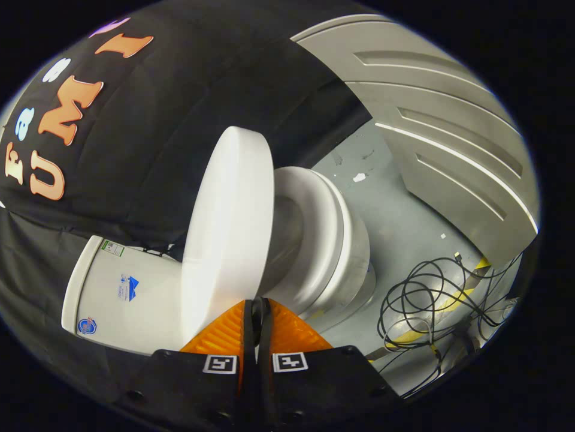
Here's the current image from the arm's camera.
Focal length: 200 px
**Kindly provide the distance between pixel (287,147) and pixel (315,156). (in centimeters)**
16.1 cm.

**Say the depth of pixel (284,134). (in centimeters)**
86.3 cm.

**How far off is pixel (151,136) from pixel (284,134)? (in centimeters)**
61.1 cm.

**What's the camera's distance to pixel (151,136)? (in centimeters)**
62.4 cm.

